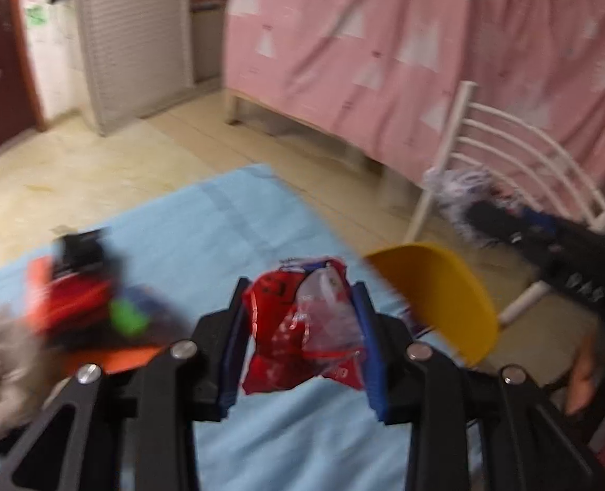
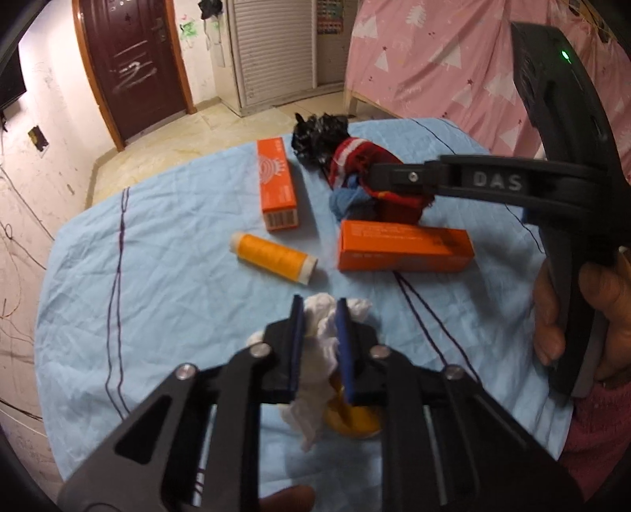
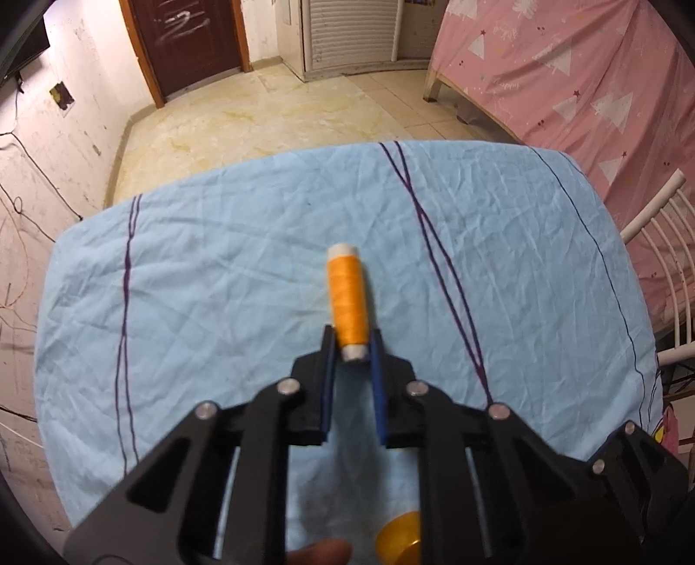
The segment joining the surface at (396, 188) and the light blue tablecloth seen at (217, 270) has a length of 12.3 centimetres.
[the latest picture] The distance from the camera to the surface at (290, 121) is 135.8 centimetres.
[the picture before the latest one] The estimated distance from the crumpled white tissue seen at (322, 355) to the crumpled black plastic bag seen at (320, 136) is 16.0 centimetres.
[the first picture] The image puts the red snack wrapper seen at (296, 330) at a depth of 9.9 centimetres.
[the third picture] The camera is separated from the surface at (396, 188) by 17.0 centimetres.
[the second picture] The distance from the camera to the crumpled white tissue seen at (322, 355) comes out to 9.9 centimetres.
